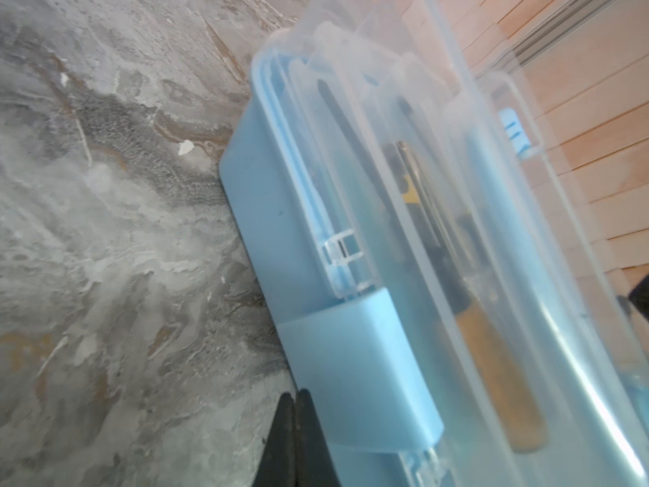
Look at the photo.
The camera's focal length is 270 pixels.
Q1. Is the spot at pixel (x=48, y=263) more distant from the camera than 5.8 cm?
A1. yes

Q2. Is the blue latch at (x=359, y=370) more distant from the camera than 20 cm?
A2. no

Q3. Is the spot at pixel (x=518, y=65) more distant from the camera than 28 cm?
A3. yes

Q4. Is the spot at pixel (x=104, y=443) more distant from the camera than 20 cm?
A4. no

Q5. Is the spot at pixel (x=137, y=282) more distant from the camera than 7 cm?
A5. yes

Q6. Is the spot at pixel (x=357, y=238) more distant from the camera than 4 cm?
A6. yes

